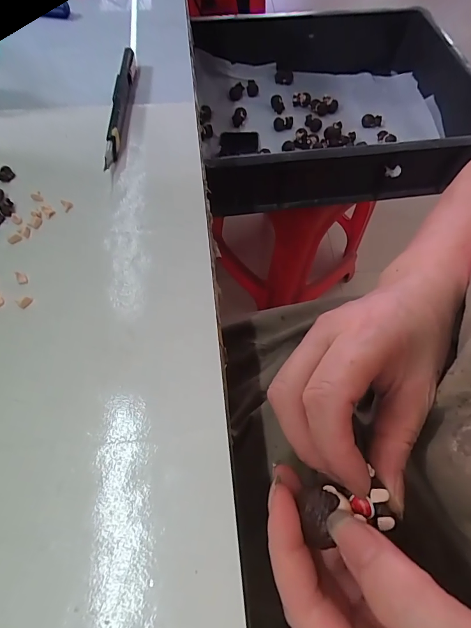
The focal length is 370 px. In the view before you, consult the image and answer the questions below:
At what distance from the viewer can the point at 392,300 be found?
183 mm

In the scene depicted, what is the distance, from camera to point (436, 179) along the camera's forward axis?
62.7 cm

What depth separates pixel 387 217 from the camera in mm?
805

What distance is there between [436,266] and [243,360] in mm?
174

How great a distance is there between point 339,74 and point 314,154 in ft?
1.410

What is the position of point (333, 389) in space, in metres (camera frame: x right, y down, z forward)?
(0.040, 0.031, 0.150)

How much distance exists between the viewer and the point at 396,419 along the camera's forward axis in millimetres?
171

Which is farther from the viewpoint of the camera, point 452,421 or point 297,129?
point 297,129

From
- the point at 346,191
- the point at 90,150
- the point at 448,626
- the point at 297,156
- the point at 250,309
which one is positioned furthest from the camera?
the point at 250,309

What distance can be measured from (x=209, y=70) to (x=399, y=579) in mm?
879

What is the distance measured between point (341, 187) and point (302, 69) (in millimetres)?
360

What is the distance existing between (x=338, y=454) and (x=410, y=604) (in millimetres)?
50

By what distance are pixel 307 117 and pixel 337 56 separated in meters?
0.163

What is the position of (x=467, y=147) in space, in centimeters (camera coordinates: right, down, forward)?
(36.3, -26.0, 57.2)

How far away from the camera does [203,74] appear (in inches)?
29.16

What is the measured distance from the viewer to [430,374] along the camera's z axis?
0.582 ft

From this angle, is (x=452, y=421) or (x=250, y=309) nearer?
(x=452, y=421)

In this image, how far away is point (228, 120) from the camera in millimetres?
729

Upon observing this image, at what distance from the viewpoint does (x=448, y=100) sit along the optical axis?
73.4 centimetres

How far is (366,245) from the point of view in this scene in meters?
1.040

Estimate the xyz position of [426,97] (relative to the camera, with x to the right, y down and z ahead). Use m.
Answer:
(0.396, -0.448, 0.757)

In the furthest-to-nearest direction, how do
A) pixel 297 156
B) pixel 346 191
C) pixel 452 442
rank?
pixel 346 191 > pixel 297 156 > pixel 452 442

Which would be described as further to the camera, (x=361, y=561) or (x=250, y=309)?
(x=250, y=309)
